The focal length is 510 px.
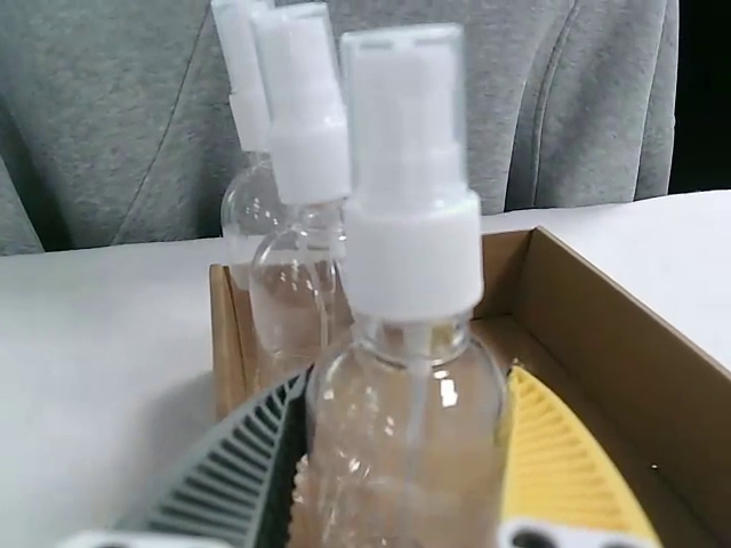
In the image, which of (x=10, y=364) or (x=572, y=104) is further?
(x=572, y=104)

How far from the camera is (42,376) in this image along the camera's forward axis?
223 millimetres

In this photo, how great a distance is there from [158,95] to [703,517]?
32.6cm

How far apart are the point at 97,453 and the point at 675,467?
8.13 inches

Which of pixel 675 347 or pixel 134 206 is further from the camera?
pixel 134 206

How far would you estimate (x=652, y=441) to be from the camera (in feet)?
0.61

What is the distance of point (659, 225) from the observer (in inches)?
14.01

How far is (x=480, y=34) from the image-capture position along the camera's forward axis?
11.88 inches

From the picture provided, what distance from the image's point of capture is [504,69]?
12.49 inches

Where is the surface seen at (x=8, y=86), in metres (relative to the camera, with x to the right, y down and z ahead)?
(-0.210, -0.112, 0.302)

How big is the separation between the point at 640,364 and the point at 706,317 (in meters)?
0.11

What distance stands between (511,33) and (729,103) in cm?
62.8

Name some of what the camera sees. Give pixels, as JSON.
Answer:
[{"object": "spray-topped bottle", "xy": [402, 287]}]

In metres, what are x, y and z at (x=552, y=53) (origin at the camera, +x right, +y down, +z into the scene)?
(0.120, -0.144, 0.334)

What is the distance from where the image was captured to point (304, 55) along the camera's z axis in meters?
0.12

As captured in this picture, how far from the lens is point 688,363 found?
170 millimetres

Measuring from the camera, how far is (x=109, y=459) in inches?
7.45

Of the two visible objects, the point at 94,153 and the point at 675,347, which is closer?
the point at 675,347
